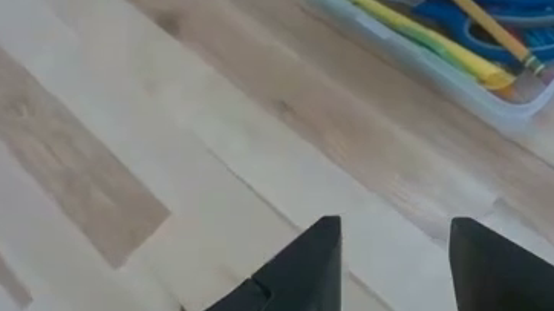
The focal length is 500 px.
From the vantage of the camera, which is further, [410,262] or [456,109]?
[456,109]

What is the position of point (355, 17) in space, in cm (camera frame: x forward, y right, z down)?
(31.4, 5.1, -8.8)

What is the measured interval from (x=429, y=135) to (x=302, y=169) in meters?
0.081

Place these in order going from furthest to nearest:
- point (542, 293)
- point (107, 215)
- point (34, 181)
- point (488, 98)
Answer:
point (34, 181)
point (107, 215)
point (488, 98)
point (542, 293)

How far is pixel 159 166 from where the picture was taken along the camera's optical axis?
0.338 metres

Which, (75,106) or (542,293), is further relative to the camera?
(75,106)

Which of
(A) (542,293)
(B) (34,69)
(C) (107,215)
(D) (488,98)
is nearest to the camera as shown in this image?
(A) (542,293)

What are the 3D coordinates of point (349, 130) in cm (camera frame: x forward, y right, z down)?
(31.4, 4.7, -1.6)

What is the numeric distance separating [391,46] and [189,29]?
0.499 ft

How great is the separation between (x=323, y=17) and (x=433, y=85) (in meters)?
0.096

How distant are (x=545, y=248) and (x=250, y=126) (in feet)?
0.636

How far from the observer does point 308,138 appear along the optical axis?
1.047 feet

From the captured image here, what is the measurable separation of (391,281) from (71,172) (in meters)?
0.221

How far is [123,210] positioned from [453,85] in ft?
0.729

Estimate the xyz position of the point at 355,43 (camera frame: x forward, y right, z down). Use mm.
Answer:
(339, 55, -77)

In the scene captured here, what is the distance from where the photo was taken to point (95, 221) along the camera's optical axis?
33.2cm

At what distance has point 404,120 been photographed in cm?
30.7

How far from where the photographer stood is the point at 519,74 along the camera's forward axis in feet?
0.963

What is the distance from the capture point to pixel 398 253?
10.86 inches

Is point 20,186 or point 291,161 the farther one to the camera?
point 20,186

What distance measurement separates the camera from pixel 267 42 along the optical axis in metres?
0.358

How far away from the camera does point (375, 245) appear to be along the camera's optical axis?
0.281 m

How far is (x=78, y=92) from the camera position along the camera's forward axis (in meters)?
0.380
